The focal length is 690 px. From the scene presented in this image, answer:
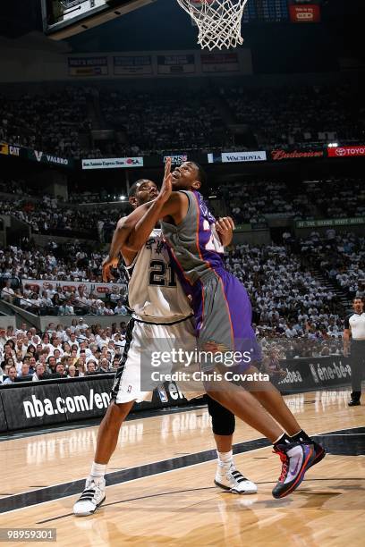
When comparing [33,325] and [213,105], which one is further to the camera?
[213,105]

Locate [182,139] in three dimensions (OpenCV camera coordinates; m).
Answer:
(0.02, -6.69, 34.72)

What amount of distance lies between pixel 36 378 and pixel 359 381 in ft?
17.0

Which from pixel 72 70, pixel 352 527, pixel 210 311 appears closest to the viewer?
pixel 352 527

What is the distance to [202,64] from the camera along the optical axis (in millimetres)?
37562

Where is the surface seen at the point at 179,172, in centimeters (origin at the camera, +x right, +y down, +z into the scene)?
(-2, -66, 455)

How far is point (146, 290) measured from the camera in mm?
4508

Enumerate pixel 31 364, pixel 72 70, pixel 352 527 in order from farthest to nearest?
pixel 72 70, pixel 31 364, pixel 352 527

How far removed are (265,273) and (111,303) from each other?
29.7 ft

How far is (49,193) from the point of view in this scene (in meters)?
32.4

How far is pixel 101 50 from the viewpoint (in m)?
37.0

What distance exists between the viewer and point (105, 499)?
14.6ft

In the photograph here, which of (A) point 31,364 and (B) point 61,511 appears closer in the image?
(B) point 61,511

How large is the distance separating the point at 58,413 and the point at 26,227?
16.5 m

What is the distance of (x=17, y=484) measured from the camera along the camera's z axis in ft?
18.0

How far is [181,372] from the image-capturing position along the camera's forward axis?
4.39m

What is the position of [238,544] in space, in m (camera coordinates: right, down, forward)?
(0.26, 1.24, 3.17)

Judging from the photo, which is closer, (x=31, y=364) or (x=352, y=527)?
(x=352, y=527)

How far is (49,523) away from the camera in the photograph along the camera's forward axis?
389cm

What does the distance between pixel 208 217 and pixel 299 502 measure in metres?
1.83

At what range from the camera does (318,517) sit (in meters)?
3.62

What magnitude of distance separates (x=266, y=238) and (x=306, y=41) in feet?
43.8

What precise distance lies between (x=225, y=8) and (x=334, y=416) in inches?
229
